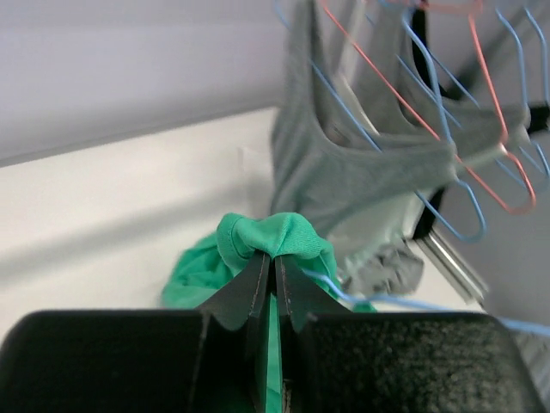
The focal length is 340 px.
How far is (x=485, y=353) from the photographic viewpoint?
3.1cm

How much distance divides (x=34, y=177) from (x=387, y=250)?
634mm

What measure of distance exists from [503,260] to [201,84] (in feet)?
2.293

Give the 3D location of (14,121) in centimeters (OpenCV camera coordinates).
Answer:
(-42.5, -14.5, 53.9)

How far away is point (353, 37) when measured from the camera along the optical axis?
1.546 feet

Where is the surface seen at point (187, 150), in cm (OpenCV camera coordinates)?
(-18.1, -12.5, 68.3)

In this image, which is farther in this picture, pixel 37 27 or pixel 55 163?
pixel 55 163

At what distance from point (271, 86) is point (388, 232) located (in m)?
0.498

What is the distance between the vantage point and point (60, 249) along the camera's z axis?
0.509 metres

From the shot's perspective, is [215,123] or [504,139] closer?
[504,139]

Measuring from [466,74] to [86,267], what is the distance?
663mm

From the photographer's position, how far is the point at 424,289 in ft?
2.146

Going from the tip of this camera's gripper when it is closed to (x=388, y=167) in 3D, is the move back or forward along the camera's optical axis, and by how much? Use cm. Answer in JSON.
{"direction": "forward", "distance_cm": 20.9}

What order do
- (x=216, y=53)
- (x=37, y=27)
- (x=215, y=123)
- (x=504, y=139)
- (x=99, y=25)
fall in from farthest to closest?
(x=215, y=123) → (x=216, y=53) → (x=99, y=25) → (x=37, y=27) → (x=504, y=139)

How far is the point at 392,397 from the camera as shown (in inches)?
1.15

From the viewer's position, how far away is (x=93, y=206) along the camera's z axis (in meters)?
0.562

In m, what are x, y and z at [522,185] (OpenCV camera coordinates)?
(0.424, -0.046, 0.575)

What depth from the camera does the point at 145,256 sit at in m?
0.539

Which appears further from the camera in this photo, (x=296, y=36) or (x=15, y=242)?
(x=15, y=242)

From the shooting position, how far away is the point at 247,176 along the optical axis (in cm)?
68.6

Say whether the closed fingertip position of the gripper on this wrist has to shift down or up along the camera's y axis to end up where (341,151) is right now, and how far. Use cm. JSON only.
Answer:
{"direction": "up", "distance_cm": 9.0}

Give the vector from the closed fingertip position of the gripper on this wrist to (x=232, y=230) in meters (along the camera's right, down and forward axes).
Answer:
(-0.017, -0.009, -0.005)

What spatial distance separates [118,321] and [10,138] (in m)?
0.688

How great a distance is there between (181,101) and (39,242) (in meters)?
0.374

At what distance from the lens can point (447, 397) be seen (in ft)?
0.096

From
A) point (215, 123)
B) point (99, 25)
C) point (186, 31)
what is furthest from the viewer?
point (215, 123)

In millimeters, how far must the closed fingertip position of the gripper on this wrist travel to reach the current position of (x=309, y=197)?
338
